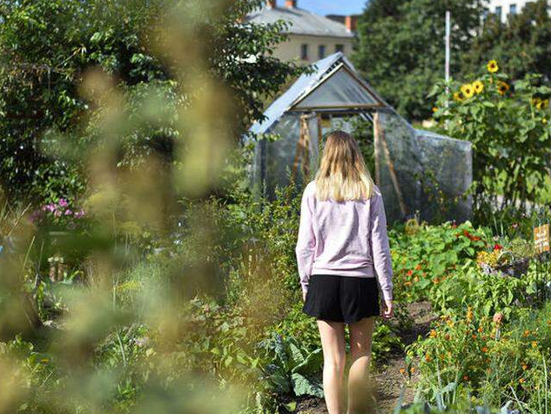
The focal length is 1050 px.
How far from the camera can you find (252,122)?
10062 millimetres

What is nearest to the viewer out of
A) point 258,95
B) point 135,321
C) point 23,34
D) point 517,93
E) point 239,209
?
point 135,321

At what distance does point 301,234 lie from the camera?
15.8ft

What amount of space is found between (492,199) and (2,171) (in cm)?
672

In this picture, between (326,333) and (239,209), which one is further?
(239,209)

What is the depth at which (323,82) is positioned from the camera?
10.8 m

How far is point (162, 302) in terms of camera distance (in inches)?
35.2

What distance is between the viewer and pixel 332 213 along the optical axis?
15.5 ft

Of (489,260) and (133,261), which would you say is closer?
(133,261)

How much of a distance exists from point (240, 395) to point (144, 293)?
0.21 meters

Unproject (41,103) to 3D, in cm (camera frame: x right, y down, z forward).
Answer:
(-184, -81, 840)

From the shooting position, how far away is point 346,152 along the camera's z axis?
473 centimetres

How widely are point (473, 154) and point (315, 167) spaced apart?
8.98 feet

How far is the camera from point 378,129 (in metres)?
11.2

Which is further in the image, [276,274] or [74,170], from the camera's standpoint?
[276,274]

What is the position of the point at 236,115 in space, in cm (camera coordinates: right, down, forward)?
(-34, -80, 927)

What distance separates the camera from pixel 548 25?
39820 mm

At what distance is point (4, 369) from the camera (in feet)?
2.77

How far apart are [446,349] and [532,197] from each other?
6379 millimetres

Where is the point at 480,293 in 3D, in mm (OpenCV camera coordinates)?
(1285, 539, 6487)

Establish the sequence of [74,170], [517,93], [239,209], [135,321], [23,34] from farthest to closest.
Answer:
[517,93]
[23,34]
[239,209]
[74,170]
[135,321]

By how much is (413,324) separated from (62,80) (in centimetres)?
344

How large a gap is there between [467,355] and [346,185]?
1170 mm
